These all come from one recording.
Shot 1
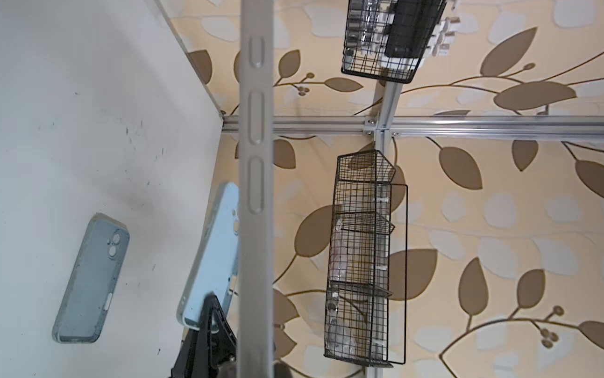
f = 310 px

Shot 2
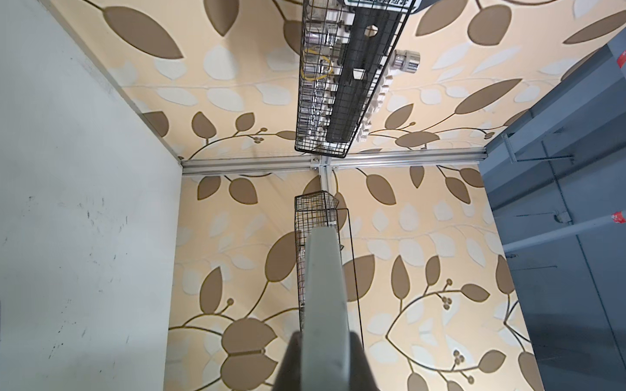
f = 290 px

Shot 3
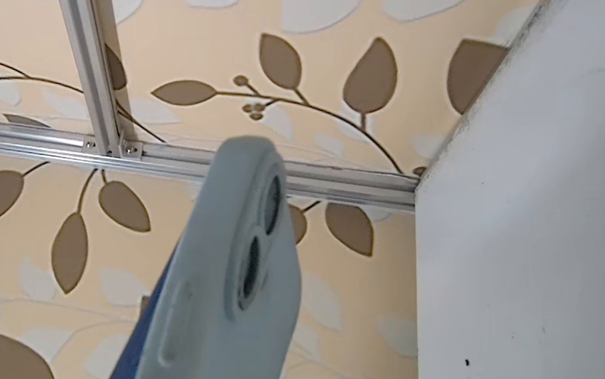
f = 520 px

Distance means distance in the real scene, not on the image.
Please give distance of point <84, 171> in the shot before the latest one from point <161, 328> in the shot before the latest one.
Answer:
Estimated: 376 mm.
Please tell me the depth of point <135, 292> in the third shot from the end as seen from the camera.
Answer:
471 mm.
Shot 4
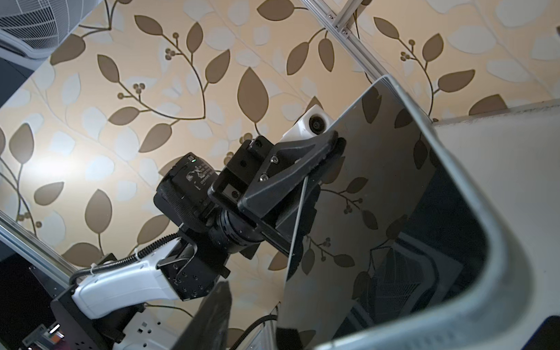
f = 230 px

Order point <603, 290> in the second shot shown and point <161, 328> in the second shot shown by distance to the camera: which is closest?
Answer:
I'd say point <161, 328> in the second shot shown.
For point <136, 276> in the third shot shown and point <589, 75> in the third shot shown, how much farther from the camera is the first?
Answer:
My estimate is 234 mm.
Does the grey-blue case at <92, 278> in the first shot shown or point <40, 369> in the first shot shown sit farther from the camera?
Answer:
It would be the grey-blue case at <92, 278> in the first shot shown.
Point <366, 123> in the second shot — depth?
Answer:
414 mm.
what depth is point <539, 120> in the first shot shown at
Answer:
Roughly 781 mm from the viewpoint.
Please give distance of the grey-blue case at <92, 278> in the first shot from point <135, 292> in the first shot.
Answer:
Around 107 mm.
